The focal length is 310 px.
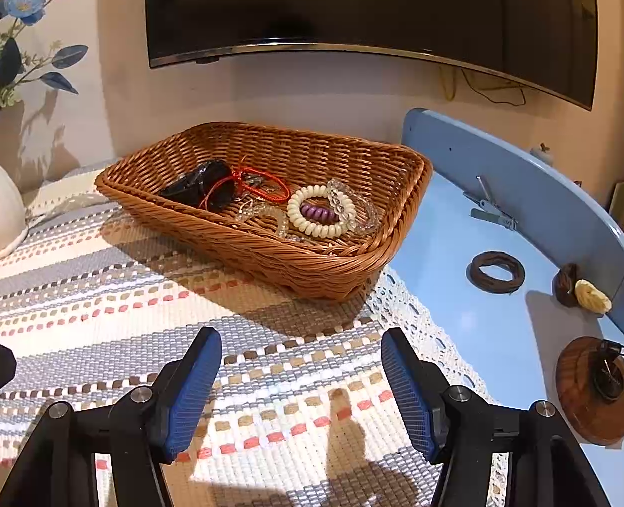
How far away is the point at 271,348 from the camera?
185 millimetres

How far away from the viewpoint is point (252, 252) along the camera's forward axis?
0.173m

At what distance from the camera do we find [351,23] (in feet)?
0.931

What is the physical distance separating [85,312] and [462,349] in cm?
28.5

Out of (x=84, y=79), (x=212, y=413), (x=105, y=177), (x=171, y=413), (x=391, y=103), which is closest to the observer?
(x=171, y=413)

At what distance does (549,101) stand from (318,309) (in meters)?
0.856

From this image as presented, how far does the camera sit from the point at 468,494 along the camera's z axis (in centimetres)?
4.1

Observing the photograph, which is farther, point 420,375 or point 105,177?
point 105,177

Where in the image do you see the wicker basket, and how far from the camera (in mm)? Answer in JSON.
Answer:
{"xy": [310, 260], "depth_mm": 155}

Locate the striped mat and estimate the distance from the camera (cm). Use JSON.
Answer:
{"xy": [109, 290], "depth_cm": 21.9}

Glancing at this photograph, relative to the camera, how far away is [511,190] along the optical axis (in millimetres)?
295

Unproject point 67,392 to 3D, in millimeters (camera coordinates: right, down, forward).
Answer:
(-162, 93, 142)

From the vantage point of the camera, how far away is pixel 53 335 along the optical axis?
17.6cm

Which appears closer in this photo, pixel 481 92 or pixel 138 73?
pixel 138 73

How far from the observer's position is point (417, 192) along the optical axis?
206 millimetres

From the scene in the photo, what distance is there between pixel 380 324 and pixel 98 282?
236mm

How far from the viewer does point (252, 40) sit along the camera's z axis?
267 mm

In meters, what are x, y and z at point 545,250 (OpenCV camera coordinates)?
(0.252, -0.003, 0.265)

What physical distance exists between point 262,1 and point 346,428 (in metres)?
0.377
